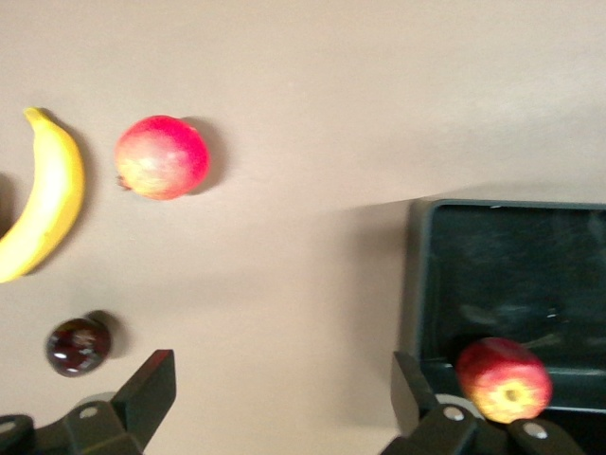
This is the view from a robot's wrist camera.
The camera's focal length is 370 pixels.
Scanning the photo from top to bottom, do you reach the small dark fruit at <79, 345> before the pinkish-red round fruit at <160, 156>? no
Would cropping away the right half of the photo leave the apple in it? no
To put a marker next to the apple on the side nearest the small dark fruit at <79, 345>, should it go on the right or left of the apple in the photo? left
To crop the yellow banana out of this picture while leaving the pinkish-red round fruit at <160, 156> in, which edge, right or left, should the crop come from? left
After applying np.flipud to the image, which would appear lower, the yellow banana or the apple? the yellow banana
